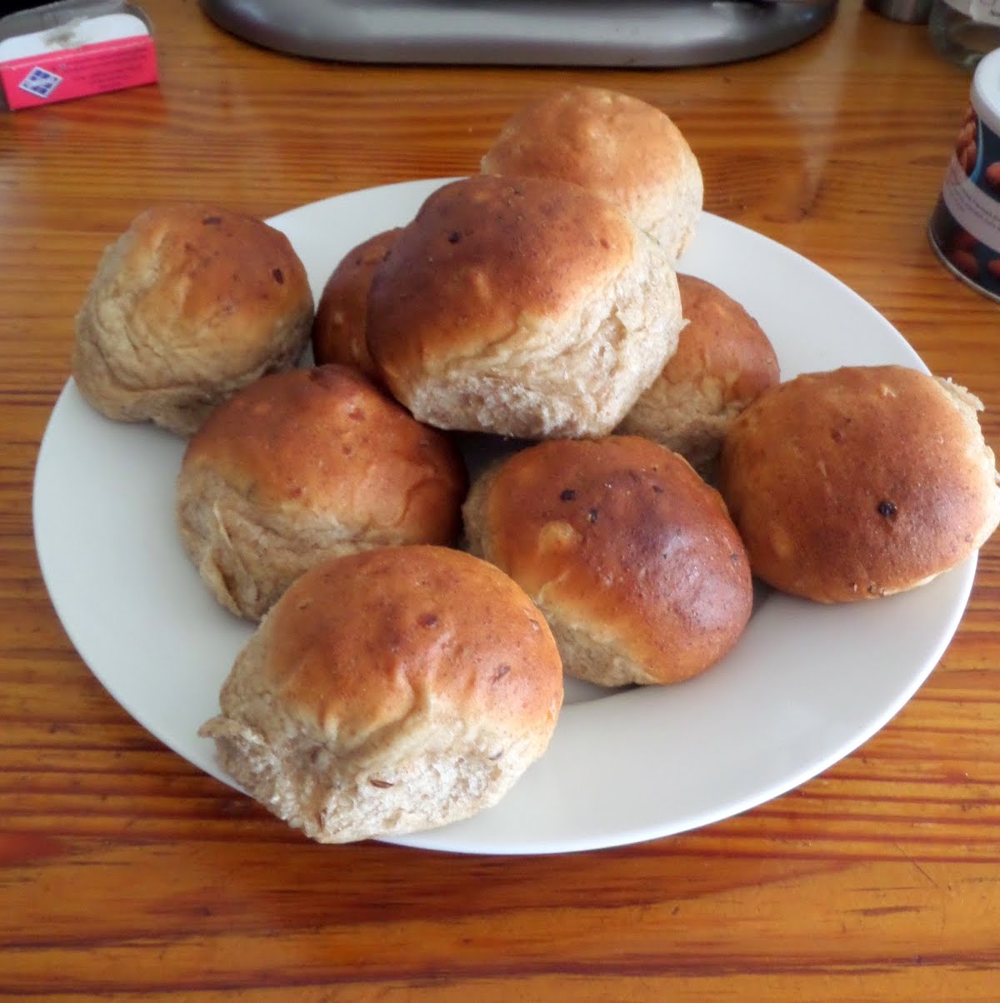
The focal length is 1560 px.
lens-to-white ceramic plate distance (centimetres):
41.5
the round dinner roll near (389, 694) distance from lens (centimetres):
37.2
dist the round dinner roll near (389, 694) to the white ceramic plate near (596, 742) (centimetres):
7.0
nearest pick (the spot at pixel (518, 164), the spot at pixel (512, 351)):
spot at pixel (512, 351)
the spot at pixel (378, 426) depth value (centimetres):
45.0
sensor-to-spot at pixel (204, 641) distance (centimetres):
43.4
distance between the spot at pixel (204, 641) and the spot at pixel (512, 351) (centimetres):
11.8
